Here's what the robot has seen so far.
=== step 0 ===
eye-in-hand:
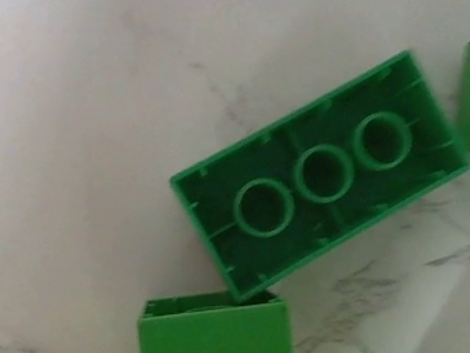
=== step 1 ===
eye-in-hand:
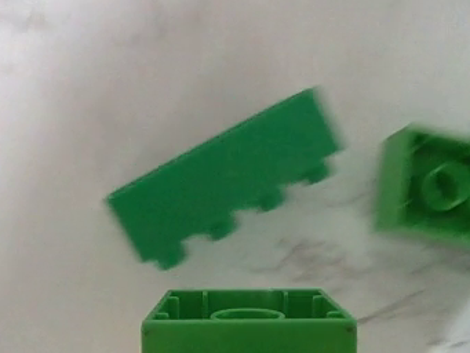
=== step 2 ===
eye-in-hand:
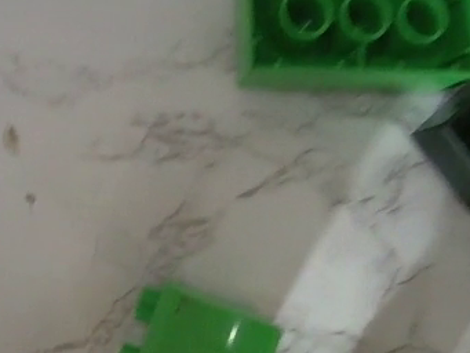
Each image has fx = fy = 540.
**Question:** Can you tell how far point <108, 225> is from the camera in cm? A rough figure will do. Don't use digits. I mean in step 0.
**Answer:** Fourteen centimetres.

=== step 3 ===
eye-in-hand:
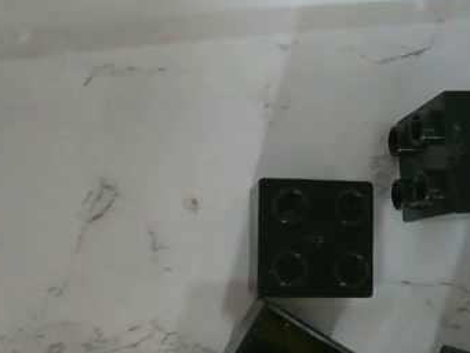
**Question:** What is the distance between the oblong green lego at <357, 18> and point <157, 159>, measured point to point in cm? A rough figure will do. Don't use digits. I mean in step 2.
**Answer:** Seven centimetres.

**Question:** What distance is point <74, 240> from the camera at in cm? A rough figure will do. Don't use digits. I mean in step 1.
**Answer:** Sixteen centimetres.

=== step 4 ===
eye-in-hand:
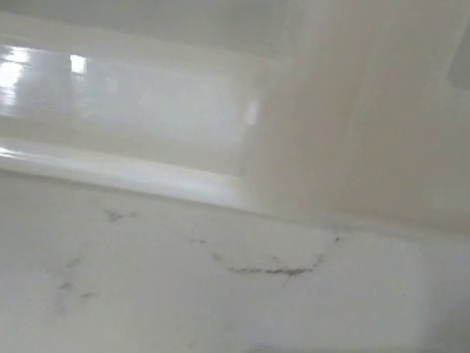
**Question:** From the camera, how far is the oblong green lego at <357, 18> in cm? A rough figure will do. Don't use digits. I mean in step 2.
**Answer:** Fifteen centimetres.

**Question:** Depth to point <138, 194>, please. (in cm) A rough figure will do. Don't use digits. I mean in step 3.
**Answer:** Sixteen centimetres.

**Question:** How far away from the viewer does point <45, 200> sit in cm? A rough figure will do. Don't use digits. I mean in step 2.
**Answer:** Fifteen centimetres.

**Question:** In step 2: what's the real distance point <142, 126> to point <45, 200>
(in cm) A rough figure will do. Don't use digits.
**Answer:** Three centimetres.

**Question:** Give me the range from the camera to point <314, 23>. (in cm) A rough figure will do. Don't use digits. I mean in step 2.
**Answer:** Fourteen centimetres.

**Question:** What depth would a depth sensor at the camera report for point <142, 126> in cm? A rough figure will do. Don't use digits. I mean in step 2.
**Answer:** Fifteen centimetres.

